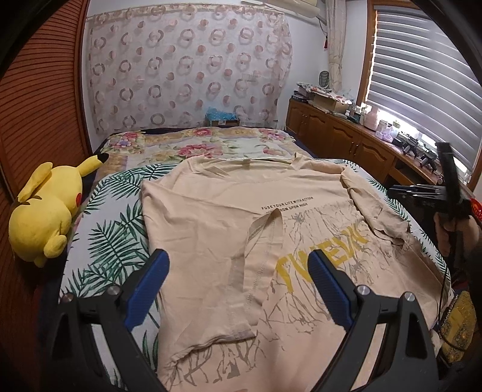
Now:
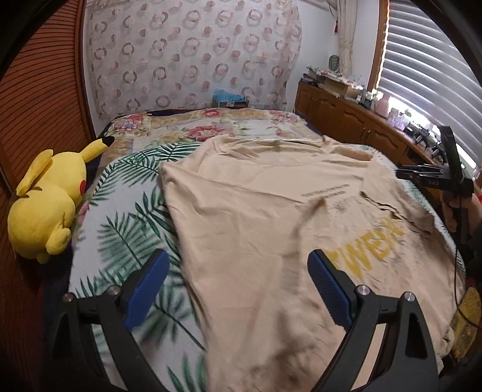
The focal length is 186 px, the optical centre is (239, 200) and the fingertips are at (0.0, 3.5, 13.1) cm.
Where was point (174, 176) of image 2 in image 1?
[151, 192]
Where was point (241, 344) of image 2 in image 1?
[190, 328]
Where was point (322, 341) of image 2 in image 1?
[262, 334]
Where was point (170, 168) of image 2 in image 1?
[149, 185]
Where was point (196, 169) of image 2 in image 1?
[171, 186]
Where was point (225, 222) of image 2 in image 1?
[189, 230]
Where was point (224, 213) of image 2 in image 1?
[189, 223]
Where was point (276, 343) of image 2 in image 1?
[219, 330]
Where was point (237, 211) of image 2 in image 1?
[200, 221]
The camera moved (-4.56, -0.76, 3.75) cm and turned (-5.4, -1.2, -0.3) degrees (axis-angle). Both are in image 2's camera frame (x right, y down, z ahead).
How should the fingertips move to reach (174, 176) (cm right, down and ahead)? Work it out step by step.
In image 1: (151, 192)
Lens distortion: too large to triangulate
Estimated depth ≈ 21.3 cm
Right of the camera ≈ -7.8 cm
Down from the camera ≈ -2.9 cm
From the fingertips = (right, down, depth) − fingertips = (-7.8, -2.9, 21.3) − (0.0, 3.5, 13.1) = (-7.8, -6.4, 8.2) cm
Is that point where the fingertips would close? no
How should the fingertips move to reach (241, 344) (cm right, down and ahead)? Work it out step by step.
In image 1: (190, 328)
Lens distortion: too large to triangulate
Estimated depth ≈ 11.1 cm
Right of the camera ≈ 0.1 cm
Down from the camera ≈ 11.1 cm
From the fingertips = (right, down, depth) − fingertips = (0.1, 11.1, 11.1) − (0.0, 3.5, 13.1) = (0.1, 7.6, -2.0) cm
Is that point where the fingertips would close? no
